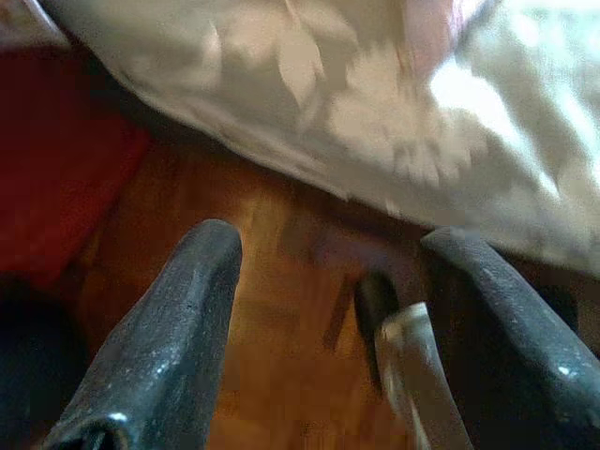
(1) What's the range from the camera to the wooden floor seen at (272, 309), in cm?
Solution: 63.9 cm
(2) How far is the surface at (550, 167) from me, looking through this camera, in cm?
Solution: 24.4 cm
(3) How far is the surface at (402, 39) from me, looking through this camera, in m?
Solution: 0.205 m
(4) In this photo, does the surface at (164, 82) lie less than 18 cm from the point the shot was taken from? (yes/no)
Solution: No
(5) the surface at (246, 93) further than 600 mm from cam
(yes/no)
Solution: No
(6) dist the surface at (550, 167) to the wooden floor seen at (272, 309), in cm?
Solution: 48.6 cm
